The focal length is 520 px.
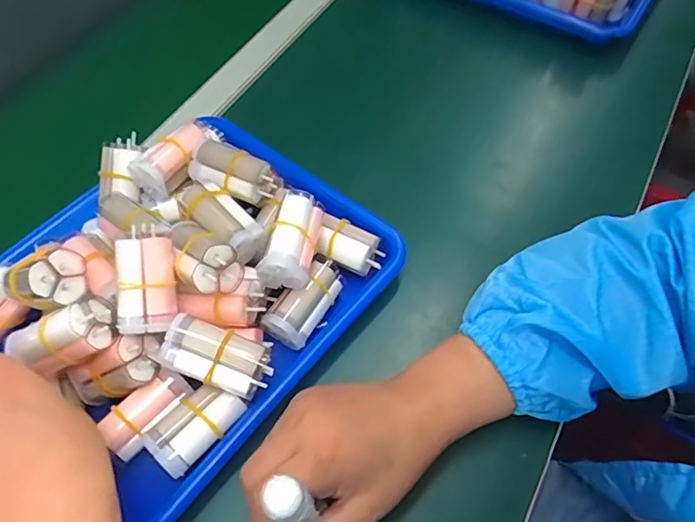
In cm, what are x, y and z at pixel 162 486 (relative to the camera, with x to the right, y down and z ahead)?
(-11.6, 14.2, 32.5)

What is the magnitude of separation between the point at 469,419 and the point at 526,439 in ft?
0.201

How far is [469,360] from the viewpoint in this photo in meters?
0.336

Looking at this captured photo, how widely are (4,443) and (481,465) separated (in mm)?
288

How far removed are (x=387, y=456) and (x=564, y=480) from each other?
0.922 ft

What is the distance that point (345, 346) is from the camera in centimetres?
41.1

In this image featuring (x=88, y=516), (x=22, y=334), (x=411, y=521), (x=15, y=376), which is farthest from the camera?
(x=411, y=521)

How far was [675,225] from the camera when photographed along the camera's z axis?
13.54 inches

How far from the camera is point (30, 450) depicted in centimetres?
25.7

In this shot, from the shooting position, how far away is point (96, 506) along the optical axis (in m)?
0.254

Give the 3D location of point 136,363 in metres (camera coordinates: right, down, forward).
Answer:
(-0.137, 0.066, 0.336)

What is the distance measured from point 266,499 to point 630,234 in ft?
0.978

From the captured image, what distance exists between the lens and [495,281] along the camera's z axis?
1.193ft

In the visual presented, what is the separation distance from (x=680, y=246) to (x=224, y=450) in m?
0.325

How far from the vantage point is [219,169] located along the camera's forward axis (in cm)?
41.0

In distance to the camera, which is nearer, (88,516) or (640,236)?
(88,516)

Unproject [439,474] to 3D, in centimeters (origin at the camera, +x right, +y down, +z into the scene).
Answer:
(6.5, 15.0, 36.6)

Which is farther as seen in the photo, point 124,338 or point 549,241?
point 549,241

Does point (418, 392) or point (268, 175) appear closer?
point (418, 392)

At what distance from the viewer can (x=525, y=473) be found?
35.6 centimetres

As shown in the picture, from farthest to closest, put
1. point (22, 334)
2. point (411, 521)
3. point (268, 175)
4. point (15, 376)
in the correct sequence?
1. point (268, 175)
2. point (411, 521)
3. point (22, 334)
4. point (15, 376)

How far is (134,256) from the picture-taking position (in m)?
0.332

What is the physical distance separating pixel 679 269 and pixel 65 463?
1.225ft
